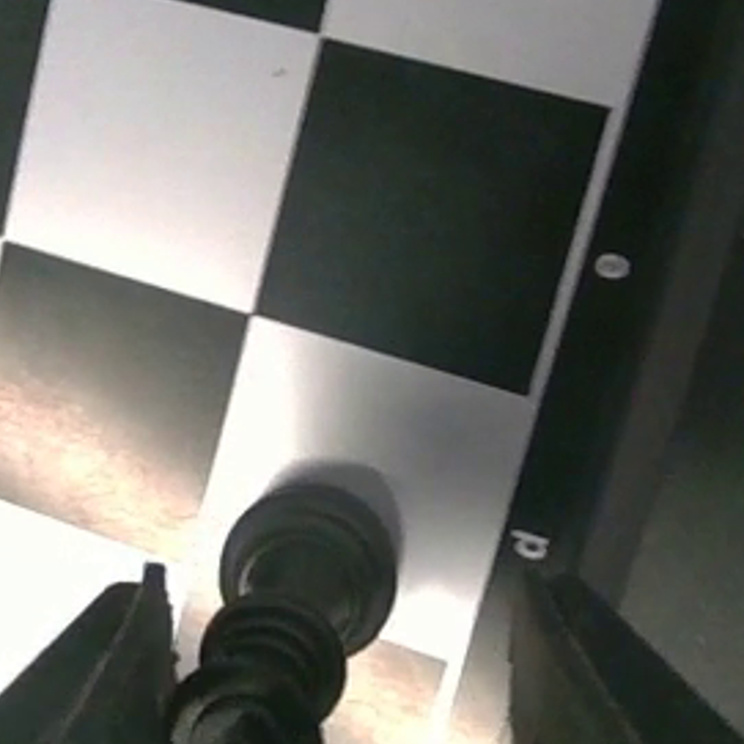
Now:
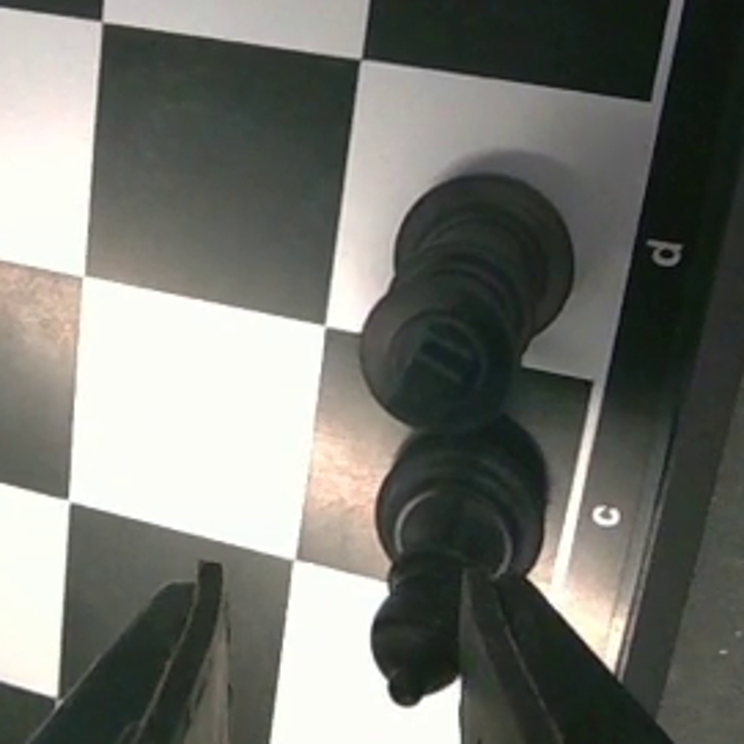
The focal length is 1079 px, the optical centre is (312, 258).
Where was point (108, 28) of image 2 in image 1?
[8, 246]
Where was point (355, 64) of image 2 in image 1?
[245, 318]
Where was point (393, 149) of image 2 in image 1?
[274, 406]
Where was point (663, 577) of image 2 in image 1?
out of view
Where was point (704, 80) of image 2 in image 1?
[581, 384]
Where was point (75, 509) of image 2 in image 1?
out of view
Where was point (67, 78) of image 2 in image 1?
out of view
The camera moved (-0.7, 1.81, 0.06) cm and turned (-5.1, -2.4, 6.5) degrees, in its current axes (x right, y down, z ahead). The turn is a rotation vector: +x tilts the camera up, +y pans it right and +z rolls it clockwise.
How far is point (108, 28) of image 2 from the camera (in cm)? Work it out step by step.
Match in image 1: (8, 246)
Lens distortion: small
Corrected for the turn = (8, 246) rotated by (5.1, 2.4, -6.5) degrees = (50, 182)
Parallax in y = 182 - 28 = 154 px
Pixels from centre = 182 - 258 = -76 px
Depth = (focal length * move down - pixels from centre * move ahead) / parallax = (1079 * 1.81 - (-76) * 0.06) / 154 = (1952.99 - (-4.56)) / 154 = 1957.55 / 154 = 12.7 cm
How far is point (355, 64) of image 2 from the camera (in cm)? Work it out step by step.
Match in image 1: (245, 318)
Lens distortion: small
Corrected for the turn = (245, 318) rotated by (5.1, 2.4, -6.5) degrees = (292, 227)
Parallax in y = 227 - 64 = 163 px
Pixels from centre = 227 - 258 = -31 px
Depth = (focal length * move down - pixels from centre * move ahead) / parallax = (1079 * 1.81 - (-31) * 0.06) / 163 = (1952.99 - (-1.86)) / 163 = 1954.85 / 163 = 12.0 cm
